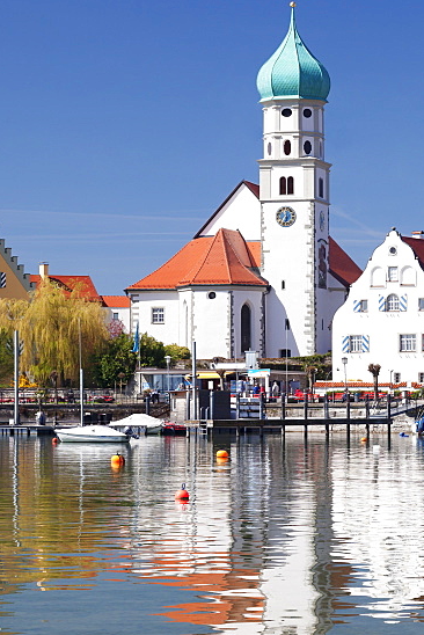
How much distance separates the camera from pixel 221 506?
3761cm

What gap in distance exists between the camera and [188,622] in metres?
17.4

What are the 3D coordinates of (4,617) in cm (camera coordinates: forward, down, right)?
(1783, 383, -265)

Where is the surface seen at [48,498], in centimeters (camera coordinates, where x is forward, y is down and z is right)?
(4120, 534, -482)

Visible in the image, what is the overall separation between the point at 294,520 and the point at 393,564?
9517 millimetres

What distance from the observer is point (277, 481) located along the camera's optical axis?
49962 millimetres

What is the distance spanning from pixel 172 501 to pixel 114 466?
22614 millimetres

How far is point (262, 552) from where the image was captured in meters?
25.6

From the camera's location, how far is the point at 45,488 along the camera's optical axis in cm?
4639

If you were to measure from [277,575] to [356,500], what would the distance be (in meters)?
19.0

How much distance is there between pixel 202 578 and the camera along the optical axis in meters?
21.7

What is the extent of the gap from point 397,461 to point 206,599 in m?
48.1

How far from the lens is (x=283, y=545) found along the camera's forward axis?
27.0 metres

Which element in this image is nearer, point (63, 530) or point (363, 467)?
point (63, 530)

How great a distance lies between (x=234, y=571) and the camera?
73.7 ft

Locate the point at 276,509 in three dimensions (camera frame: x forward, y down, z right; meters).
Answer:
(36.64, 5.01, 1.68)

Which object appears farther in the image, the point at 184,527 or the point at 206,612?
the point at 184,527

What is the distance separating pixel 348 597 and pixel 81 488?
28.1m

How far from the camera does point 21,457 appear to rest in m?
71.9

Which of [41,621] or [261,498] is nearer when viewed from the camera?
[41,621]

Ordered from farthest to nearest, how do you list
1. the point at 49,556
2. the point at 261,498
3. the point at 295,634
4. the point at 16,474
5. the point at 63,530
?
the point at 16,474 > the point at 261,498 > the point at 63,530 > the point at 49,556 > the point at 295,634

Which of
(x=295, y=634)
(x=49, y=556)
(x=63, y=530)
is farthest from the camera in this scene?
(x=63, y=530)

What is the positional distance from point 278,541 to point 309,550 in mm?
1943
